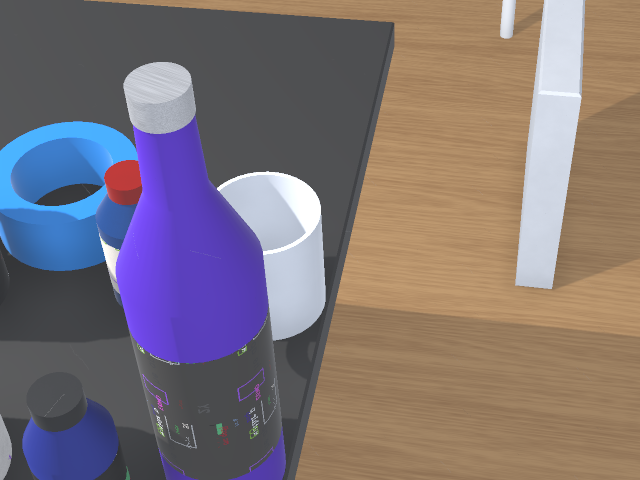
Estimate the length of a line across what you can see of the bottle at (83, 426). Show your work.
Physical size: about 4.7 cm
Edge pixels: (27, 426), (114, 426)
Size in pixels = 114 - 27 = 87 px
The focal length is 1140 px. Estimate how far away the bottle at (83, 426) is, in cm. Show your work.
Depth = focal length * physical size / size in pixels = 1140 * 4.7 / 87 = 61.6 cm
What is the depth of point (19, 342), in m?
0.80
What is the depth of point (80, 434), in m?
0.61
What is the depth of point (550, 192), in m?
1.81
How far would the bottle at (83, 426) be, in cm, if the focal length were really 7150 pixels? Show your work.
Depth = focal length * physical size / size in pixels = 7150 * 4.7 / 87 = 386.3 cm
